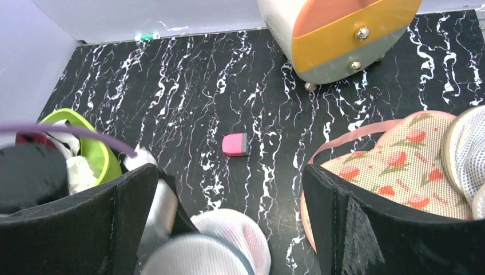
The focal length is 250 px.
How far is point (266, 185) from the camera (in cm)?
47.0
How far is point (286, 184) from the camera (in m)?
0.46
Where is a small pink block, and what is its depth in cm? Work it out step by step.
Location: (234, 141)
Endpoints: (235, 133), (235, 156)
Size in pixels = 156 - 133 = 23 px
Physical size ≈ 4.6 cm
Depth = focal length · physical size / size in pixels = 250 · 4.6 / 23 = 50.0 cm
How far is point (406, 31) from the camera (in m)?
0.53
